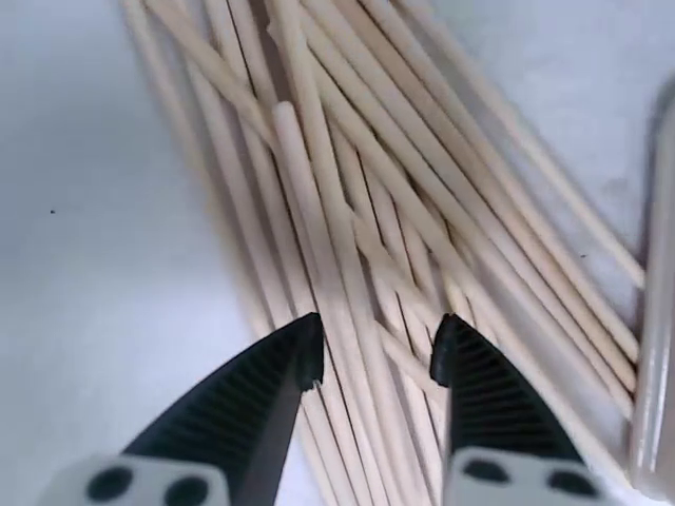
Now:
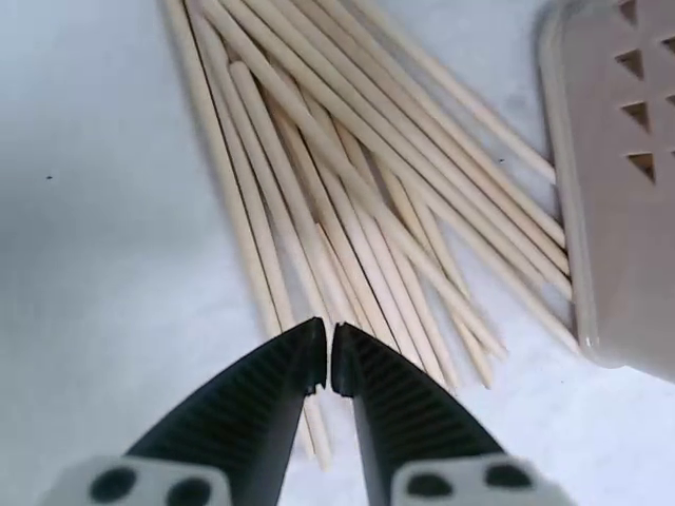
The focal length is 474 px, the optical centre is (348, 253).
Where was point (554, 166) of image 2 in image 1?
[645, 266]
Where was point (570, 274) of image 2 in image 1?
[634, 390]
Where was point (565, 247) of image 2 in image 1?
[636, 360]
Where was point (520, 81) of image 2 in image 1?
[625, 162]
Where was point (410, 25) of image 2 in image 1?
[503, 81]
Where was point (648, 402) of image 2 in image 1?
out of view
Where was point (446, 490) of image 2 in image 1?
on the gripper
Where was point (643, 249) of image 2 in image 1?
out of view
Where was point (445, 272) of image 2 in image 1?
hidden
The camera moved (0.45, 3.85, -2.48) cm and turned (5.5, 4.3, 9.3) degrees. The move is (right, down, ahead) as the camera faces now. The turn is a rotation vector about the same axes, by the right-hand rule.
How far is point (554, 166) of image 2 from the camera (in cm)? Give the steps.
Same point in image 1: (645, 266)
Lens distortion: small
Without the rotation = (645, 266) rotated by (-5.5, -4.3, -9.3) degrees = (600, 266)
Parallax in y = 266 − 166 = 100 px
Pixels from centre = 266 − 253 = 13 px
Depth = (focal length × move down − pixels from centre × move ahead) ÷ parallax = (474 × 3.85 − 13 × (-2.48)) ÷ 100 = (1824.9 − (-32.24)) ÷ 100 = 1857.14 ÷ 100 = 18.6 cm
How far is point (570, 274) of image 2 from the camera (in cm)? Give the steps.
Same point in image 1: (634, 390)
Lens distortion: small
Without the rotation = (634, 390) rotated by (-5.5, -4.3, -9.3) degrees = (616, 388)
Parallax in y = 388 − 274 = 114 px
Pixels from centre = 388 − 253 = 135 px
Depth = (focal length × move down − pixels from centre × move ahead) ÷ parallax = (474 × 3.85 − 135 × (-2.48)) ÷ 114 = (1824.9 − (-334.8)) ÷ 114 = 2159.7 ÷ 114 = 18.9 cm
